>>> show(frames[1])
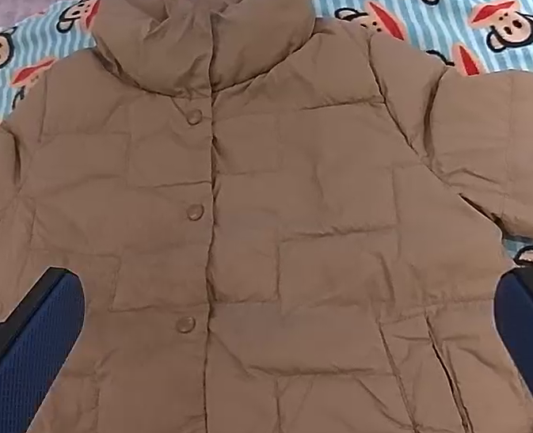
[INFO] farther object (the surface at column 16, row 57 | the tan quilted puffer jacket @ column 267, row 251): surface at column 16, row 57
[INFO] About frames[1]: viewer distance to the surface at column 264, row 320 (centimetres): 36.9
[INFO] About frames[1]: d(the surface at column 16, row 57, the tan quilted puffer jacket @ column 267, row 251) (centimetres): 47.3
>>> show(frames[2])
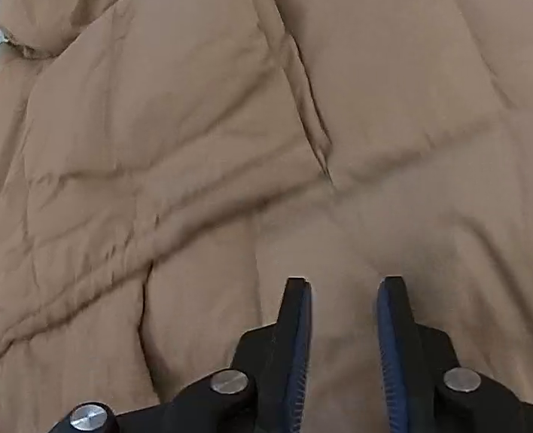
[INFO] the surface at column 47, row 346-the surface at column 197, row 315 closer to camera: surface at column 197, row 315
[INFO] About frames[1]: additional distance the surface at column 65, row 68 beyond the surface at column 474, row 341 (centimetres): 16.2
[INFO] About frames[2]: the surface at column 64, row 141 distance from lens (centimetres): 22.0
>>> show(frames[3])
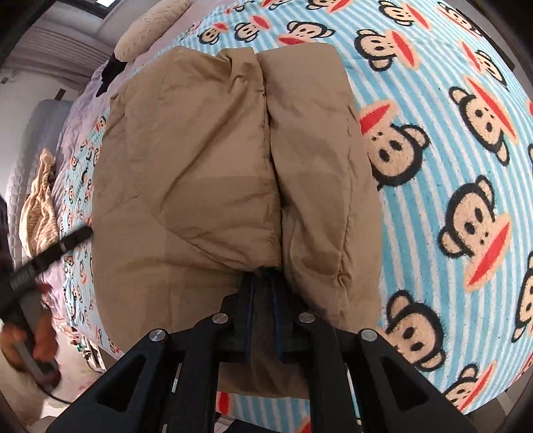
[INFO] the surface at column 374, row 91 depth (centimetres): 13.3
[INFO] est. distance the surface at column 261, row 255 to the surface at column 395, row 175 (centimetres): 11.5
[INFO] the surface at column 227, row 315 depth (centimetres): 8.0
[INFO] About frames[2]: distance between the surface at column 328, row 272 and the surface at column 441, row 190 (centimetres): 4.2
